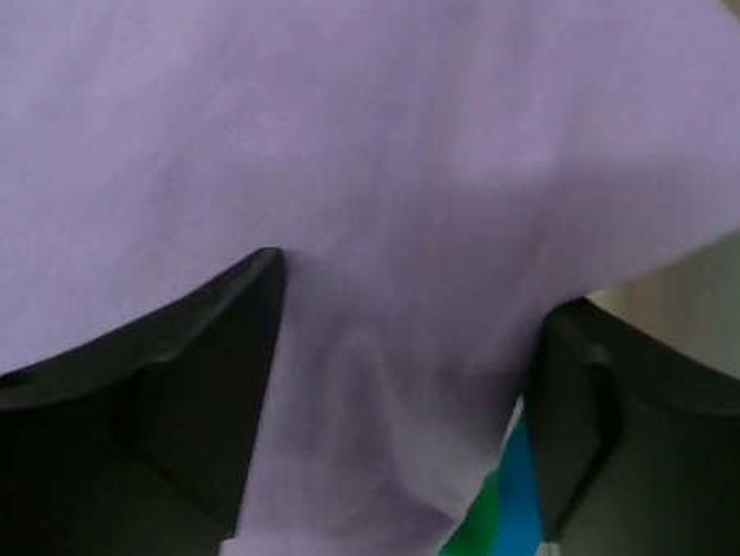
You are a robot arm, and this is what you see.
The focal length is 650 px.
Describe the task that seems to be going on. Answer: The gripper seems to be handling a piece of cloth, perhaps to pick it up or fold it.
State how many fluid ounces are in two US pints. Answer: Two US pints contain 32 US fluid ounces.
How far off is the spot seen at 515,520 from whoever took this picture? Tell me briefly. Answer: Its depth is about 24.9 cm.
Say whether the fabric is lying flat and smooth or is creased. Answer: The fabric is creased, with soft folds running down between the gripper fingers.
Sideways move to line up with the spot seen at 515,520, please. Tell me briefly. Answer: Roughly 4.3 cm right for the spot seen at 515,520.
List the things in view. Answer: pale purple cloth, two black gripper fingers, a green and blue item
